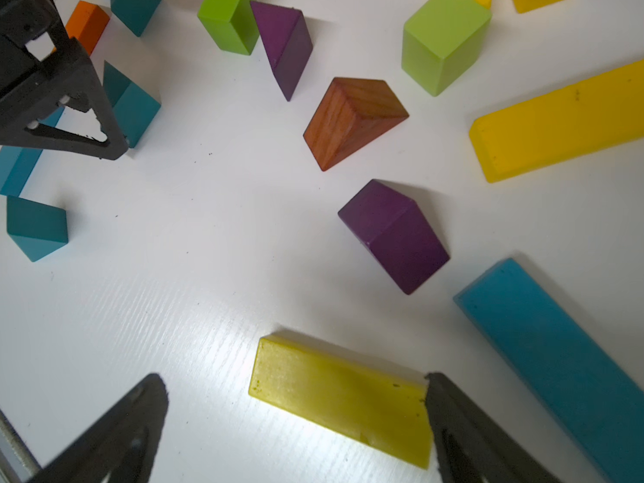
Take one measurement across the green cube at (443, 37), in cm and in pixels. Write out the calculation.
Real size ≈ 4.1 cm
Opposite edges: (416, 12), (472, 64)
Size in the image = √((472 − 416)² + (64 − 12)²) = 76 px
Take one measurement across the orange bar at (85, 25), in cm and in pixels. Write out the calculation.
Real size ≈ 3.2 cm
Opposite edges: (70, 17), (101, 34)
Size in the image = √((101 − 70)² + (34 − 17)²) = 35 px
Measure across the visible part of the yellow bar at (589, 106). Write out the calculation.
Real size ≈ 3.1 cm
Opposite edges: (581, 81), (604, 148)
Size in the image = √((604 − 581)² + (148 − 81)²) = 71 px
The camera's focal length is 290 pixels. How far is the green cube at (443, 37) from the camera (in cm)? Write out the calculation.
Distance = focal length × real size / size in the image = 290 × 4.1 / 76 = 15.6 cm
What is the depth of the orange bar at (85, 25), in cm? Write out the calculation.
Distance = focal length × real size / size in the image = 290 × 3.2 / 35 = 26.5 cm
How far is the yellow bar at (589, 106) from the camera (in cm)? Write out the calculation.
Distance = focal length × real size / size in the image = 290 × 3.1 / 71 = 12.7 cm
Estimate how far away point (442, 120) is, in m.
0.167
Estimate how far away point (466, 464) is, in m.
0.080
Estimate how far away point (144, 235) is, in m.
0.212
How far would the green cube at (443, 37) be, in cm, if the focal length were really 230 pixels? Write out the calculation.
Distance = focal length × real size / size in the image = 230 × 4.1 / 76 = 12.4 cm
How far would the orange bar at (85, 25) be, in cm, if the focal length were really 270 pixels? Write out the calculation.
Distance = focal length × real size / size in the image = 270 × 3.2 / 35 = 24.7 cm
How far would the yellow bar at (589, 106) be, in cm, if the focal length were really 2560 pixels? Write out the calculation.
Distance = focal length × real size / size in the image = 2560 × 3.1 / 71 = 111.8 cm
